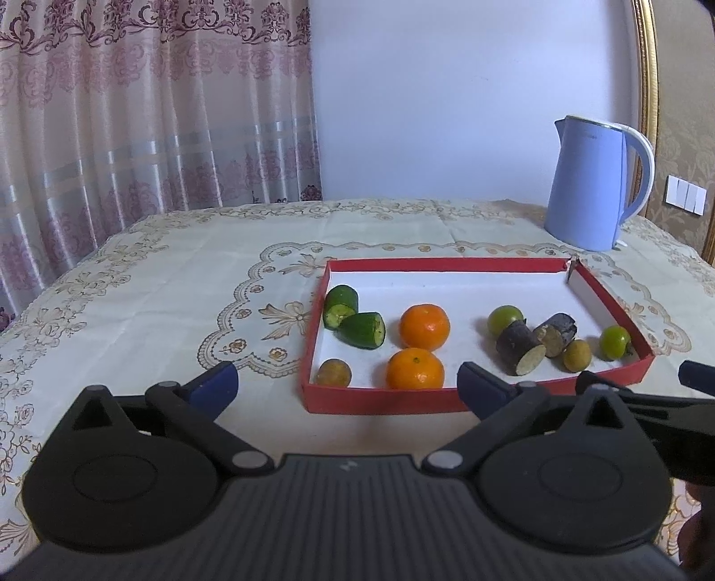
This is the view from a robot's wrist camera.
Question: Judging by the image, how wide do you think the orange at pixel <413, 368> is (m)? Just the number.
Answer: 0.041

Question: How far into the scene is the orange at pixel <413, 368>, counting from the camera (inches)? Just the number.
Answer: 8.8

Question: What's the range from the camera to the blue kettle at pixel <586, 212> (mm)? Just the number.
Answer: 457

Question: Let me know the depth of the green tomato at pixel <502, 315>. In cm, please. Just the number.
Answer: 28.0

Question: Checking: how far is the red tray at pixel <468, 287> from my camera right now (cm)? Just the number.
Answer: 37.1

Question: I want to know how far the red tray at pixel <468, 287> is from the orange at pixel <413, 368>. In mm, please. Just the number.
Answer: 182

